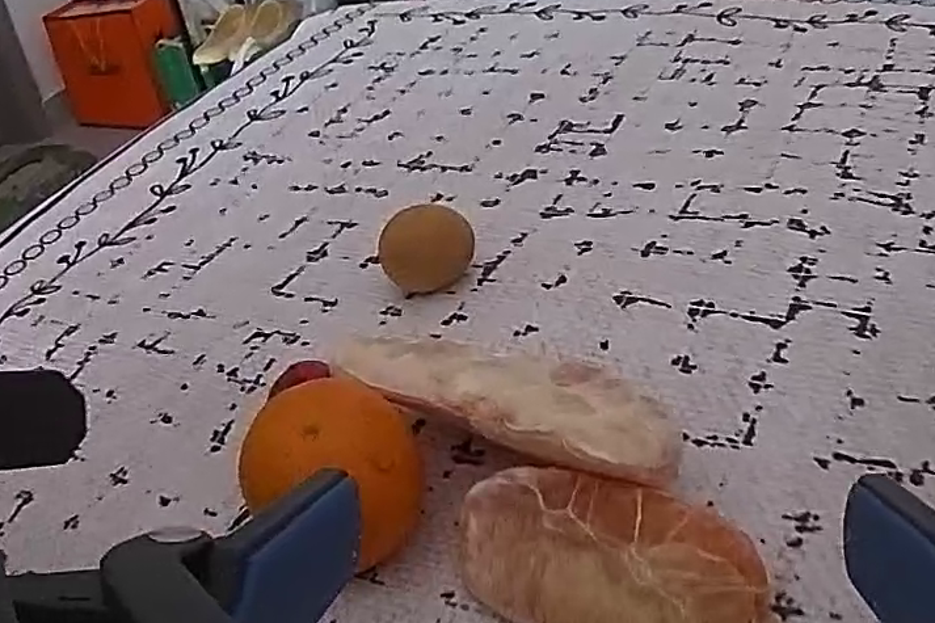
**For the yellowish-brown round fruit seen at (429, 245) to reach the peeled segment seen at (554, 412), which vertical direction in the image does it need to move? Return JSON.**
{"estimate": "down"}

**Is the yellowish-brown round fruit seen at (429, 245) less than 1cm wide from edge to edge? Return JSON.**
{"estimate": false}

